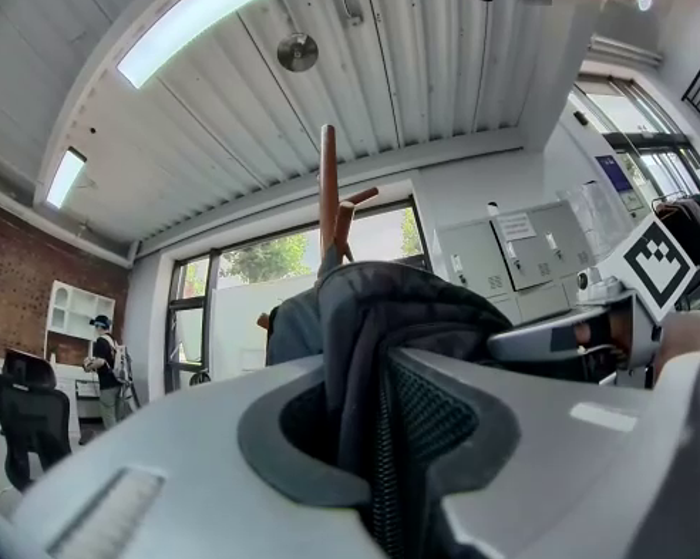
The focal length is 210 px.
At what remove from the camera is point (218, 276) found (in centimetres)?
283.2

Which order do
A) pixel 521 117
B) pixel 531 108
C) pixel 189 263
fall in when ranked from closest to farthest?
pixel 531 108 → pixel 521 117 → pixel 189 263

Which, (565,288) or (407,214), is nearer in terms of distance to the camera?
(565,288)

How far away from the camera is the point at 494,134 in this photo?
154.9 cm

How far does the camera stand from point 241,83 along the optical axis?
3.553 ft

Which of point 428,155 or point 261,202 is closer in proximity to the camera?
point 428,155

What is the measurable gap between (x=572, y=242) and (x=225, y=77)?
8.337ft

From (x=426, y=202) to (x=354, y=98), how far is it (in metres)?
1.07

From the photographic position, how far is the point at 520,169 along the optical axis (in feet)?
4.99

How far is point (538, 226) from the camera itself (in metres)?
0.96

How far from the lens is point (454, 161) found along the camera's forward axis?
69.78 inches

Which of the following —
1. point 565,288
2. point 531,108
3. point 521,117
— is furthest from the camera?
point 521,117

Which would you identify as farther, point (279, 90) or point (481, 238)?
point (279, 90)

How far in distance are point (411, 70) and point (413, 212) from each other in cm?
133.6

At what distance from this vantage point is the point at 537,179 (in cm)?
144.8

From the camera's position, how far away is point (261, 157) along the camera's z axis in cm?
180.8

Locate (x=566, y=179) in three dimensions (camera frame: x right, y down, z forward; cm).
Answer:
(211.1, -91.1, 132.3)

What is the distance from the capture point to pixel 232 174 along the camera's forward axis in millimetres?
1970

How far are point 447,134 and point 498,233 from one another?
134.2 cm

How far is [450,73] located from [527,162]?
1.20m

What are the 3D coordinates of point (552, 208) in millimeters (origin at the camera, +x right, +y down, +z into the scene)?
(1274, -412, 952)

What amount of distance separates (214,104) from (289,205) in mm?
1202

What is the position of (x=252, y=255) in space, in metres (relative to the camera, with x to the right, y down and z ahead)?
(-1.269, -0.289, 2.711)
